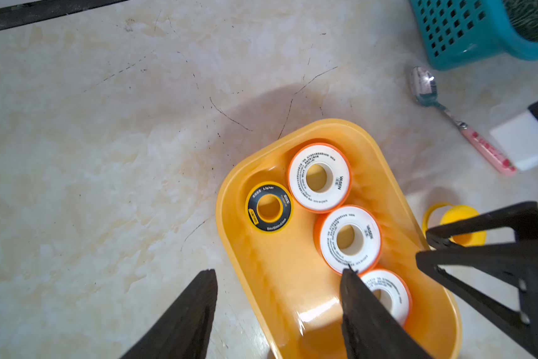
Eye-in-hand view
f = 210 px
Out of the small black-ringed yellow spool and the white roll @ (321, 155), which is bigger in real life?

the white roll

How should the white roll @ (321, 155) be displaced, using the camera's left/right, up/down and forward/back directions, so that it sits where the small black-ringed yellow spool @ (269, 199) is? I need it in inches.

left 2.2 in; down 1.8 in; forward 0.2 in

